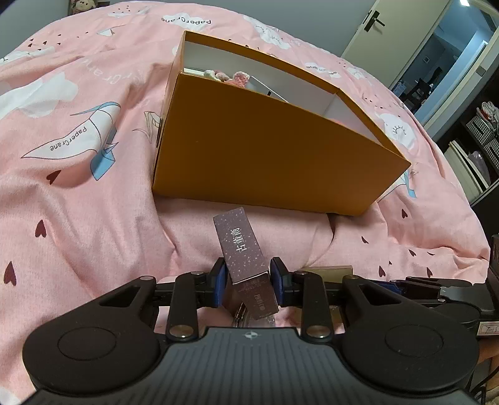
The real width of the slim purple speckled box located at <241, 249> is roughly 0.02 metres.
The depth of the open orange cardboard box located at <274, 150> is 0.19 metres.
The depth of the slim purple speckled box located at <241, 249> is 0.14 metres.
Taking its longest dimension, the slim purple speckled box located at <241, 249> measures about 0.08 metres.
